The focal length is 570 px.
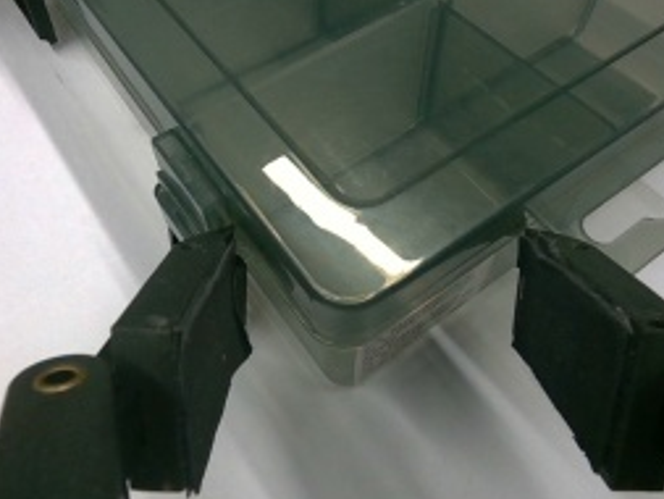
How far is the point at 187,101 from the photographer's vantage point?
0.092 metres

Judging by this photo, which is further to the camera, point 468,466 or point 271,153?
point 468,466

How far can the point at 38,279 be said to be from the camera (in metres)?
0.139

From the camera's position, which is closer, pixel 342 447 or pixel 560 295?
pixel 560 295

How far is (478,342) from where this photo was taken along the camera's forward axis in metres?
0.129

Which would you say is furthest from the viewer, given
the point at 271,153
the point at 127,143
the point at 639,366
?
the point at 127,143

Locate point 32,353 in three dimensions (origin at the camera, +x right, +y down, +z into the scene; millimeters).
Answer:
(-68, 24, 130)

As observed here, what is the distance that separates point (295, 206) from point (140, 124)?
10.0 centimetres

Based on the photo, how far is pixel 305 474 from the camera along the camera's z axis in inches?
4.55

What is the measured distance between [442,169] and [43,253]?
103 millimetres

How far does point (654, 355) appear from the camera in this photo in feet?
0.215

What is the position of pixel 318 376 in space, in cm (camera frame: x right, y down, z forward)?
(-0.3, 2.8, 12.6)

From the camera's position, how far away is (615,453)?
0.231 feet

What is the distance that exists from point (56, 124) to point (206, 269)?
0.114 metres

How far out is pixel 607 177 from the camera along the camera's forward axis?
102 mm

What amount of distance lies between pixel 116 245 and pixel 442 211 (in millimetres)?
88

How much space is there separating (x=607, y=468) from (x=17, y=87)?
0.601ft

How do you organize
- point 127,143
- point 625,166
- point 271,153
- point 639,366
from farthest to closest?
1. point 127,143
2. point 625,166
3. point 271,153
4. point 639,366

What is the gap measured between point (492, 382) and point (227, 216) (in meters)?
0.071

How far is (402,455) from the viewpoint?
0.384 feet

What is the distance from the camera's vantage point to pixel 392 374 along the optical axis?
0.413 feet

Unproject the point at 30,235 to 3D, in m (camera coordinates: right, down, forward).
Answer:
(-0.078, -0.004, 0.146)

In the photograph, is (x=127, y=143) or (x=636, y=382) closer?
(x=636, y=382)
